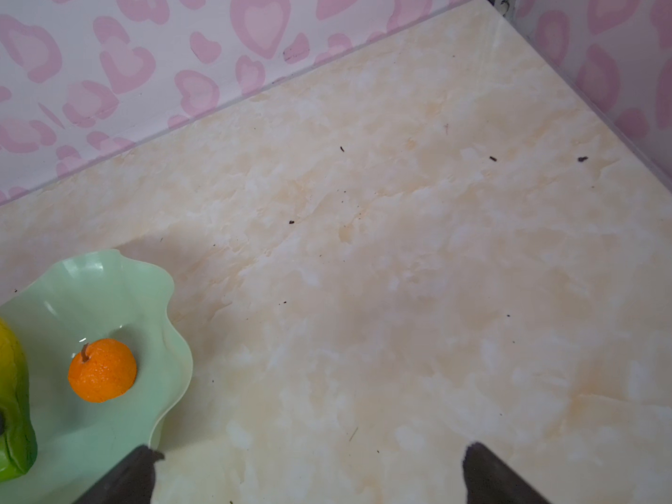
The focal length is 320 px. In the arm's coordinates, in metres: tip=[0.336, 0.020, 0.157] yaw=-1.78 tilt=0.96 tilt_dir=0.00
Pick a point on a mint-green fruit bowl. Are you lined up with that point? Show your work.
Mint-green fruit bowl: at (100, 296)
Where the gripper would land if it went straight down: (362, 455)
Gap right in the image ≈ -0.228 m
Gap up in the image ≈ 0.123 m
Image right, in the arm's axes = (cos(yaw), sin(yaw)) = (cos(-1.78), sin(-1.78)) = (-0.208, -0.978)
Image up, in the arm's axes = (-sin(yaw), cos(yaw)) = (0.978, -0.208)
Move = gap right * image right + gap up * image up = -0.228 * (-0.208, -0.978) + 0.123 * (0.978, -0.208) = (0.168, 0.197) m
New position = tip + move = (0.336, 0.020) + (0.168, 0.197) = (0.504, 0.217) m
Distance to move = sqrt(0.168^2 + 0.197^2) = 0.259 m
Lined up (within 0.02 m)? 0.259 >= 0.02, so no
